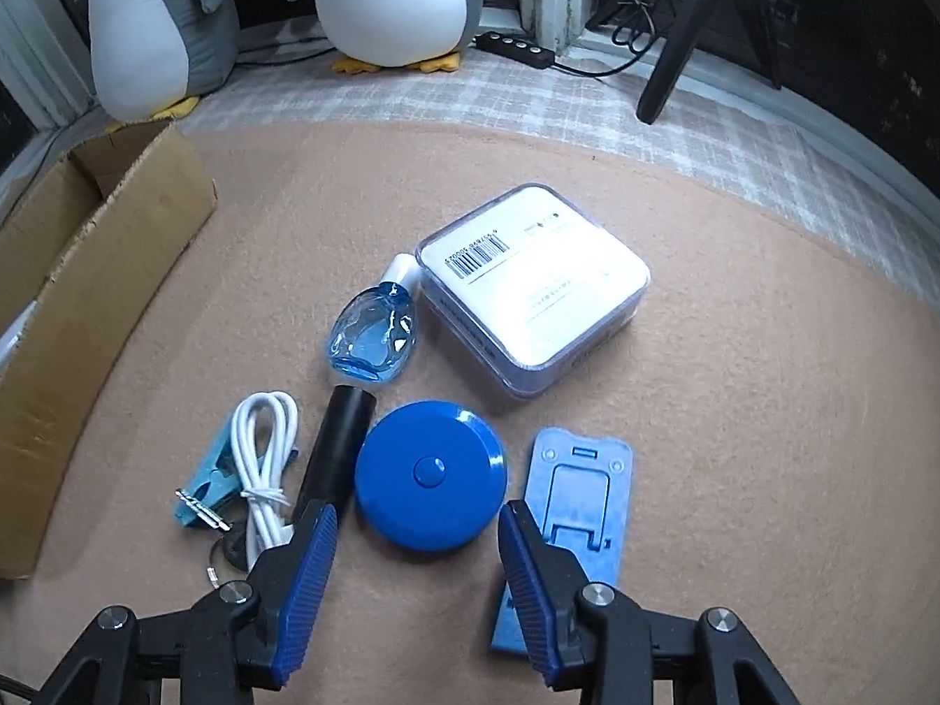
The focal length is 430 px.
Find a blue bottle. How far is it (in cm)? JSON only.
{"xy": [372, 335], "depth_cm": 15.9}
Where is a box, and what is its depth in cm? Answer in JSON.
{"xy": [97, 235], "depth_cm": 14.7}
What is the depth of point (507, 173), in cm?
20.0
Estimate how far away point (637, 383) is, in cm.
15.1
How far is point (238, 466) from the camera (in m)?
0.14
